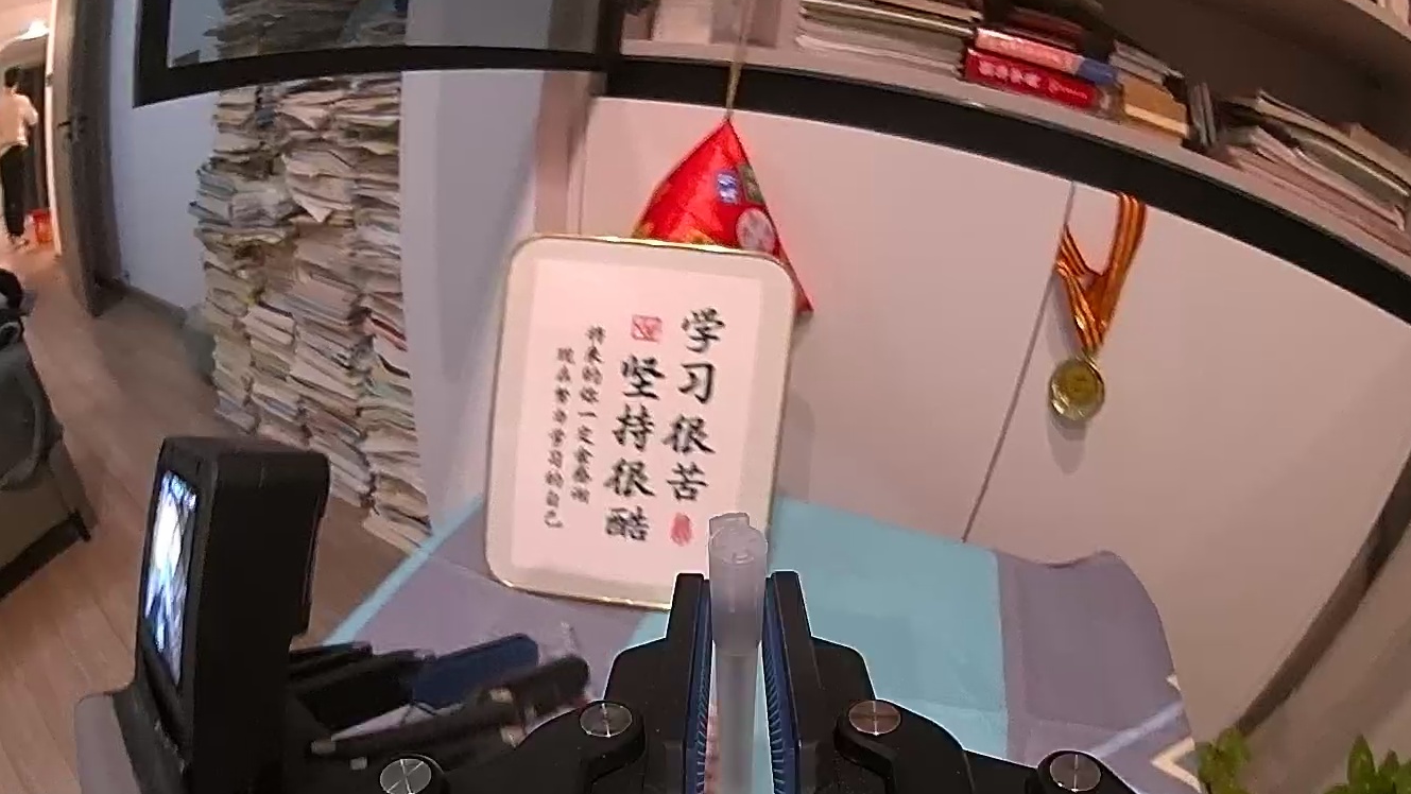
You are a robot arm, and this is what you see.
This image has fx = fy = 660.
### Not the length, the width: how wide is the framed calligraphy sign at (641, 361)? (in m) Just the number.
0.192

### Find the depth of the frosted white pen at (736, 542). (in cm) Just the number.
12.8

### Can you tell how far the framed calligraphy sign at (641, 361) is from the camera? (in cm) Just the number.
42.0

